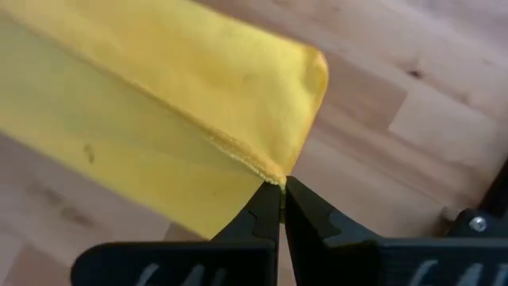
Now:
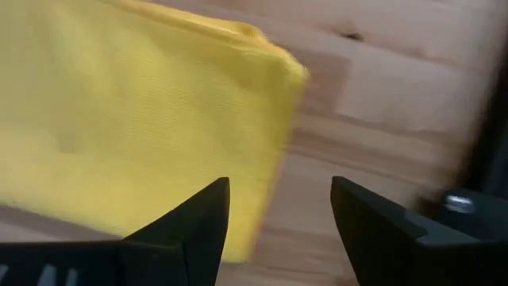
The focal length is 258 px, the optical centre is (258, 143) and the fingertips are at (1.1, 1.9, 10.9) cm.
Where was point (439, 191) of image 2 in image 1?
[459, 213]
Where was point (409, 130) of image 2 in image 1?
[446, 159]
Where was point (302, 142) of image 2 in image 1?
[357, 147]
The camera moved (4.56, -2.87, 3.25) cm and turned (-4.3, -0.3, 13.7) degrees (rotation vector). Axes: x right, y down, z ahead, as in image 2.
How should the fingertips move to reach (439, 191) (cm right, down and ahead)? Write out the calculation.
In image 1: (459, 213)
Lens distortion: small
With the camera's turn undone = (459, 213) rotated by (4.3, 0.3, -13.7) degrees = (468, 144)
Disparity in y = 144 - 191 = -47 px
Pixels from centre = 144 - 143 = 1 px
Depth = (focal length · move down - pixels from centre · move ahead) / disparity = (258 · (-2.87) - 1 · 3.25) / (-47) = (-740.46 - 3.25) / (-47) = -743.71 / (-47) = 15.8 cm
Right of the camera = (x - centre x) · depth / focal length = (439 - 258) · 15.8 / 258 = 11.1 cm
Down from the camera = (y - centre y) · depth / focal length = (191 - 143) · 15.8 / 258 = 2.9 cm
From the fingertips = (right, down, depth) - fingertips = (11.1, 2.9, 15.8) - (1.1, 1.9, 10.9) = (10.0, 1.0, 4.9) cm
If I closed now, would that point be between the fingertips? no
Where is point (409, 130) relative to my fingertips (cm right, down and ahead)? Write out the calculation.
In image 1: (446, 159)
Lens distortion: small
With the camera's turn undone = (446, 159) rotated by (4.3, 0.3, -13.7) degrees = (445, 94)
Disparity in x = 445 - 409 = 36 px
Pixels from centre = 445 - 258 = 187 px
Depth = (focal length · move right - pixels from centre · move ahead) / disparity = (258 · 4.56 - 187 · 3.25) / 36 = (1176.48 - 607.75) / 36 = 568.73 / 36 = 15.8 cm
Right of the camera = (x - centre x) · depth / focal length = (409 - 258) · 15.8 / 258 = 9.2 cm
Down from the camera = (y - centre y) · depth / focal length = (130 - 143) · 15.8 / 258 = -0.8 cm
From the fingertips = (right, down, depth) - fingertips = (9.2, -0.8, 15.8) - (1.1, 1.9, 10.9) = (8.1, -2.7, 4.9) cm
If I closed now, would that point be between the fingertips? no
